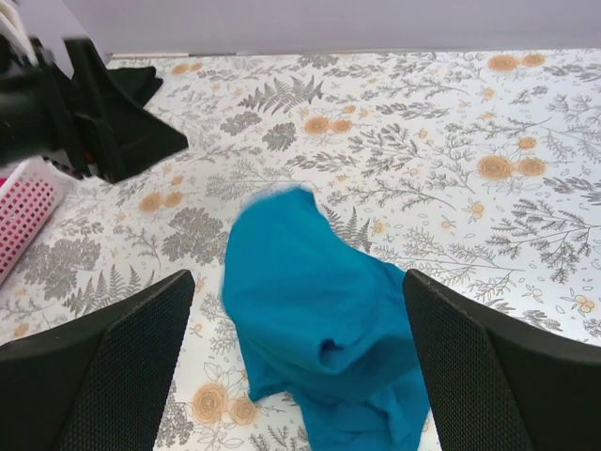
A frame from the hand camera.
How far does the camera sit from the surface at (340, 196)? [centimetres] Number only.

49.2

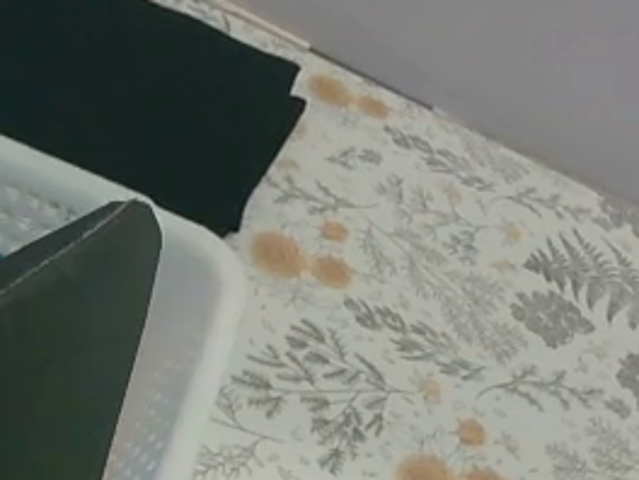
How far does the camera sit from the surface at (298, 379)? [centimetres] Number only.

60.2

